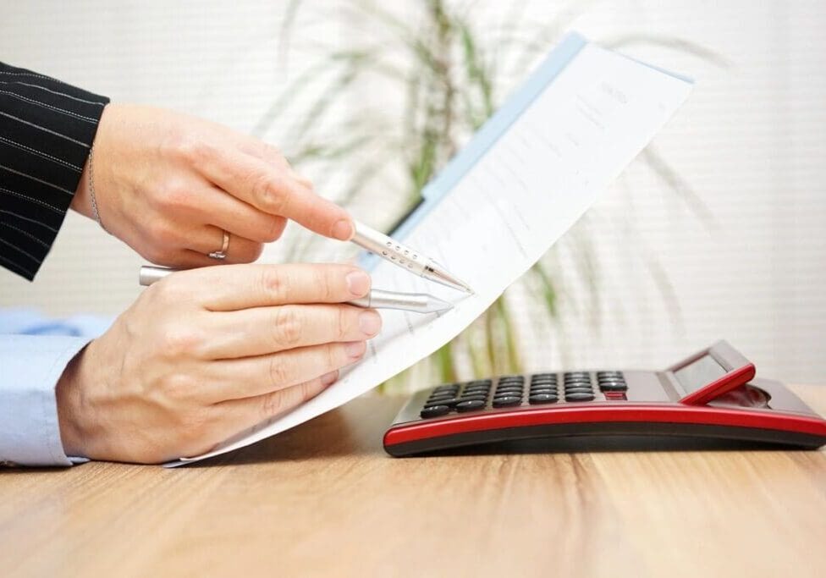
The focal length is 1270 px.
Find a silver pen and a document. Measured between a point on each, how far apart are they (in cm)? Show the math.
Silver pen: pixel (366, 300), depth: about 53.5 cm
Document: pixel (506, 203), depth: about 58.2 cm
Difference across the image: about 7.7 cm
Depth difference = 58.2 - 53.5 = 4.7 cm
Straight-line distance = sqrt(difference across the image^2 + depth difference^2) = sqrt(7.7^2 + 4.7^2) = 9.0 cm
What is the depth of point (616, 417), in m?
0.51
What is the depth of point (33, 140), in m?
0.56
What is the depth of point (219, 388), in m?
0.52
